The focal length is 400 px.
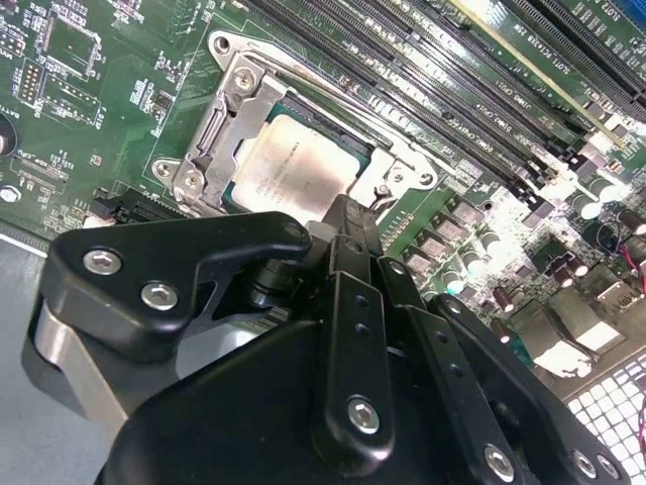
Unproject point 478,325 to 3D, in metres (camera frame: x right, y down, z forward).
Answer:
(0.045, 0.024, 0.113)

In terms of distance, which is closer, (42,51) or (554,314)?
(42,51)

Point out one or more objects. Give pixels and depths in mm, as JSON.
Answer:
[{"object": "cpu", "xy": [298, 163], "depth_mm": 158}]

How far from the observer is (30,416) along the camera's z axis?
264 mm

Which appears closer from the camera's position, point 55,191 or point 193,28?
point 193,28

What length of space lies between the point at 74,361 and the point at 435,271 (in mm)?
161

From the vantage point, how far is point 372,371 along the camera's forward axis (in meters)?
0.073

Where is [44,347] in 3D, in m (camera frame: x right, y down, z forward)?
(-0.052, 0.020, 0.074)

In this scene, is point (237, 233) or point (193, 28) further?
point (193, 28)

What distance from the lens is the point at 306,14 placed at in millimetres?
135

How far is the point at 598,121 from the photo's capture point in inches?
6.10

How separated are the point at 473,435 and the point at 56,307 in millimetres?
75

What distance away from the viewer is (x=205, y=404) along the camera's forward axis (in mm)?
60

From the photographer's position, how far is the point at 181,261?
0.265 feet

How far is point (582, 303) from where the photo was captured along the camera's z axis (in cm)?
18.8

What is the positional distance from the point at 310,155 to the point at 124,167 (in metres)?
0.079

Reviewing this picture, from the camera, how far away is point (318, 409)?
0.208 ft

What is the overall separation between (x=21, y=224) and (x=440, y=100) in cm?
19.2
